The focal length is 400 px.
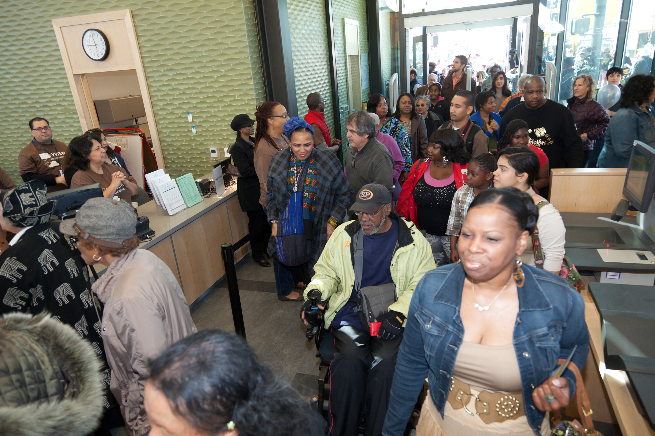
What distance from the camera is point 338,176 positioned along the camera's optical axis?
3.30 meters

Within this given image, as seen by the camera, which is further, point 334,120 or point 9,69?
point 334,120

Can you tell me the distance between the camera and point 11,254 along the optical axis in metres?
1.97

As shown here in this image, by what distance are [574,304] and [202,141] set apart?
16.8 feet

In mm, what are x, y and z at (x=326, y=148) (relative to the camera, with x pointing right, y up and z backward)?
(-11, 773, -4434)

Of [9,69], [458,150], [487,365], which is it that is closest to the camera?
[487,365]

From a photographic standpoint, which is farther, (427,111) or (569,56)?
(569,56)

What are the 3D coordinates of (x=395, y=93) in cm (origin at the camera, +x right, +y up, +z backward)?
(141, 257, -827)

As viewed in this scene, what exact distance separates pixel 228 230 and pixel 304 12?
3.92 metres

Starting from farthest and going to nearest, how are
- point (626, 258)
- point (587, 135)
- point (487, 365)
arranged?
point (587, 135)
point (626, 258)
point (487, 365)

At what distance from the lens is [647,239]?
265 centimetres

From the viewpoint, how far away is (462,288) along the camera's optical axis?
1411mm

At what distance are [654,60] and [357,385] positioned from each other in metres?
7.74

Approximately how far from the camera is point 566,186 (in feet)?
10.8

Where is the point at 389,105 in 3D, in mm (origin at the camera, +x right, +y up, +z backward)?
(1417, 2557, -9086)

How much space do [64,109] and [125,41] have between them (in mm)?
1548

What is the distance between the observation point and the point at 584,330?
1329 mm

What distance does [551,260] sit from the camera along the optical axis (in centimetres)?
209

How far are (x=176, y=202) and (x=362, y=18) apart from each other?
7.49 metres

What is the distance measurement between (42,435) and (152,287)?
781mm

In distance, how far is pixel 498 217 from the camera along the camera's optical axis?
4.13ft

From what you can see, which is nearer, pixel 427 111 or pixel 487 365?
pixel 487 365

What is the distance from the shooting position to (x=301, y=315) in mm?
2268
